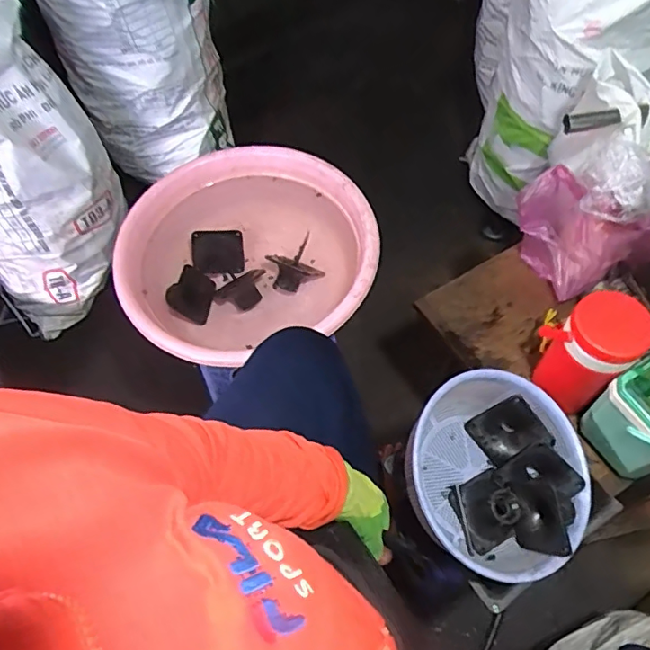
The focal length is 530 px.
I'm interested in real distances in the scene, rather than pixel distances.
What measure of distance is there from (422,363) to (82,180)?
95.6cm

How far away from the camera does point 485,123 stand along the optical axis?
55.79 inches

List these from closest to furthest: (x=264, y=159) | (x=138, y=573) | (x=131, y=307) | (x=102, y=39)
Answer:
(x=138, y=573) → (x=131, y=307) → (x=264, y=159) → (x=102, y=39)

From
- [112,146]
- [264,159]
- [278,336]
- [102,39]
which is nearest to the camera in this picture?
[278,336]

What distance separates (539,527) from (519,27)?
0.97 metres

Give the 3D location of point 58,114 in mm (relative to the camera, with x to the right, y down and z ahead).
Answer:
(-638, -504, 1319)

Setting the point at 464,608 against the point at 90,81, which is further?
the point at 90,81

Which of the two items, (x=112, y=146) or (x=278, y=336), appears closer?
(x=278, y=336)

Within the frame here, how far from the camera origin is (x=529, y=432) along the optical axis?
2.361ft

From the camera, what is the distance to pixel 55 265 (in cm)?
142.3

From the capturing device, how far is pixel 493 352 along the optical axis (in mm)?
898

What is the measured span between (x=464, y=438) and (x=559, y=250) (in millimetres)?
396

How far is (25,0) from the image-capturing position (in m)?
1.66

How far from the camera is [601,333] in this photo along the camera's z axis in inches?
27.71

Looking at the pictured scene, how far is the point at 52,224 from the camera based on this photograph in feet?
4.41

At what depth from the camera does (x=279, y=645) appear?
0.23 metres

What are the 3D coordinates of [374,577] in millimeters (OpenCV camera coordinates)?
(53, 270, 548)

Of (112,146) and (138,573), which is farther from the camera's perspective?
(112,146)

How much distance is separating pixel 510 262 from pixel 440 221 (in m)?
0.69

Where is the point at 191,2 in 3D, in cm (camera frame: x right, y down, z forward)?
(-34.6, -83.8, 143.0)

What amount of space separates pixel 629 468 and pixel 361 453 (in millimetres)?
377

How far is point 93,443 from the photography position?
0.25m

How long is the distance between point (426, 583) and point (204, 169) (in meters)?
0.84
